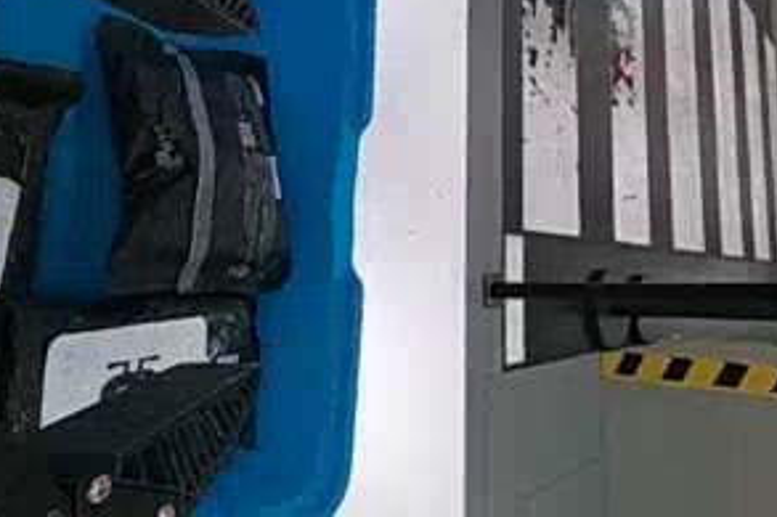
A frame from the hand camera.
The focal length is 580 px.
- the black package near x=202, y=245 max extent: 12.4 centimeters.
